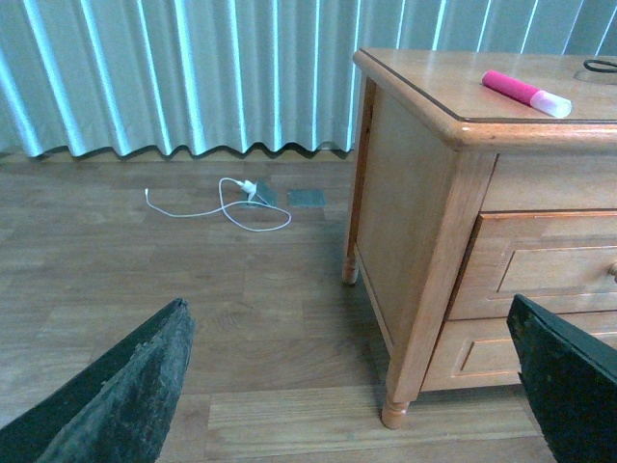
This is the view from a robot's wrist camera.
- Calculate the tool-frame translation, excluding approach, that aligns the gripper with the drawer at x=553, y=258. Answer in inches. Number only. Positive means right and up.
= (10.4, -6.5)
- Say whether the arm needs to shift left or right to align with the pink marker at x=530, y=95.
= right
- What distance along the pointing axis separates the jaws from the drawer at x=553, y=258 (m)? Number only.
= 0.277
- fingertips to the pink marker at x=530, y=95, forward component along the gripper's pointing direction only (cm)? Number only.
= 29.5
